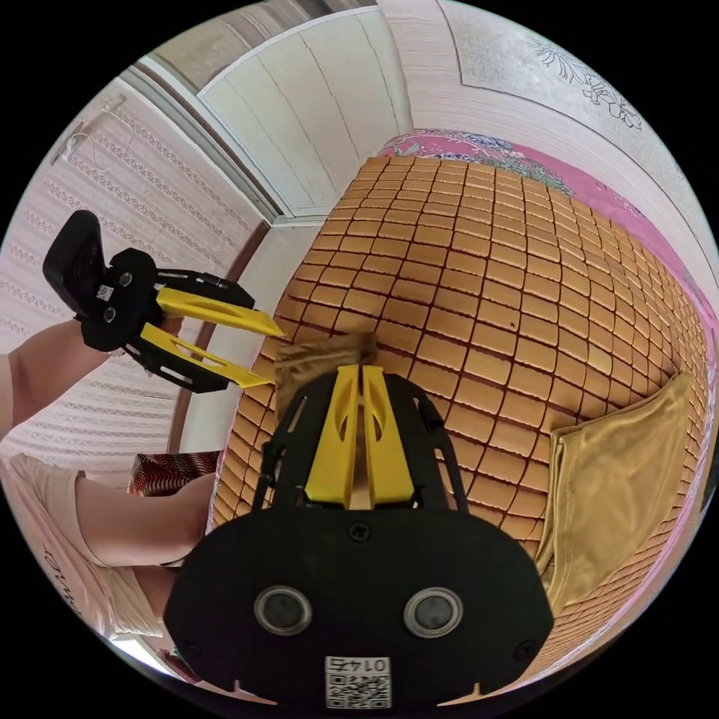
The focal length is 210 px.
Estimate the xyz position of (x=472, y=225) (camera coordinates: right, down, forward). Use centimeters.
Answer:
(9.6, -12.2, 14.2)

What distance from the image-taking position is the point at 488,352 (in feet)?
0.404

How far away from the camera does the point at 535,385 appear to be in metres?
0.110

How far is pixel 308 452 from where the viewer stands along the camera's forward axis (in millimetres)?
69

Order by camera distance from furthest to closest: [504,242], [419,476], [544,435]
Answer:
1. [504,242]
2. [544,435]
3. [419,476]

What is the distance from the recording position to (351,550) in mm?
40

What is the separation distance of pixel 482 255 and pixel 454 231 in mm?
33

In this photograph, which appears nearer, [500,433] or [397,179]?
[500,433]

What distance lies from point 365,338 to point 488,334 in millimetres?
85

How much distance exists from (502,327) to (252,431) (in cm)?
21.0

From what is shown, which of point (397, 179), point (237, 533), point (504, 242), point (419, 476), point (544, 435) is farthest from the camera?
point (397, 179)

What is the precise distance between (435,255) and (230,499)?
0.920 ft

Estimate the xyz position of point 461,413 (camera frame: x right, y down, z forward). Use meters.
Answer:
(0.063, 0.029, 0.121)

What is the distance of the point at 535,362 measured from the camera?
0.112m

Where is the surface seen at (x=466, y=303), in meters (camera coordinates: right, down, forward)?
(0.074, -0.045, 0.133)

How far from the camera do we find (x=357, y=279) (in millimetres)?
162

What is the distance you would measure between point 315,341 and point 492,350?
12.6 cm

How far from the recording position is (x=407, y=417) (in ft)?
0.270

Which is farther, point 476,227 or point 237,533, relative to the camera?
point 476,227

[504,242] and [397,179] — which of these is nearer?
[504,242]

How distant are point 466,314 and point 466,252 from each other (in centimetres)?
5.6

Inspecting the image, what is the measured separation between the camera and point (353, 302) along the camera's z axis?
0.157 m

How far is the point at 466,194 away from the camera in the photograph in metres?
0.148
